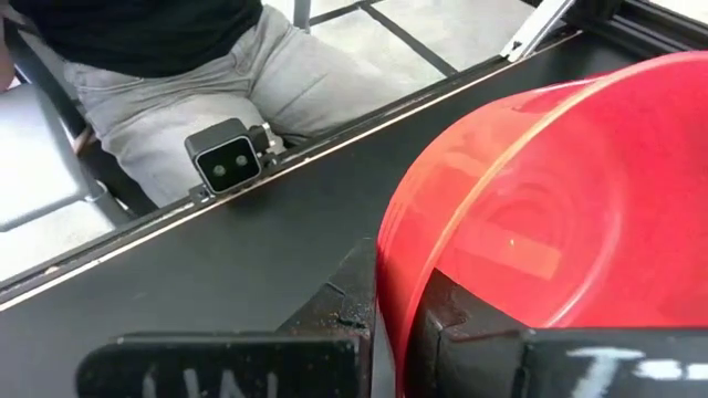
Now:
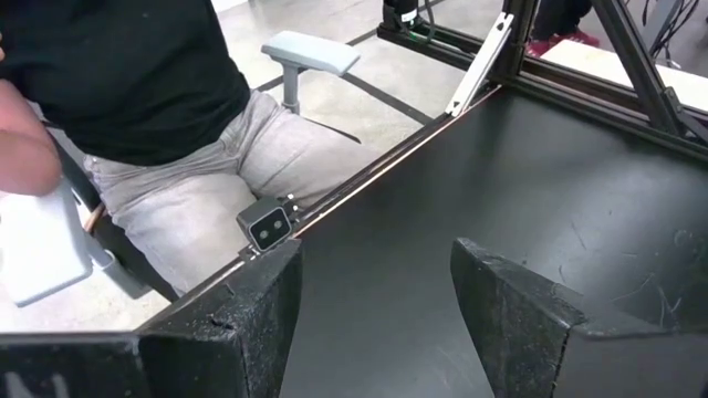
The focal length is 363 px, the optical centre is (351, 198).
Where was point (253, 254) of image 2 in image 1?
[207, 196]
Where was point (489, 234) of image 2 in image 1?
hidden
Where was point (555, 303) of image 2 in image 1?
on the gripper
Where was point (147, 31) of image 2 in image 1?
out of view
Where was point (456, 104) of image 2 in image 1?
[516, 46]
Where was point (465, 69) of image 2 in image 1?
[536, 5]
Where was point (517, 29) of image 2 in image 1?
out of view
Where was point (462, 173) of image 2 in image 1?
hidden
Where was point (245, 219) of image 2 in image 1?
[194, 145]
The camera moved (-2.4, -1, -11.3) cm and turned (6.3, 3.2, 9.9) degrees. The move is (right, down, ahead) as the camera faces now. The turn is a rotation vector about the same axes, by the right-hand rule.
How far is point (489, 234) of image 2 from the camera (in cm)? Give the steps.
Match in image 1: hidden, so can't triangulate
Depth by eye ≈ 38.5 cm
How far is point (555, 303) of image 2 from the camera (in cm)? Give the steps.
Match in image 1: it moves with the camera, so can't triangulate
Depth by eye ≈ 6.7 cm
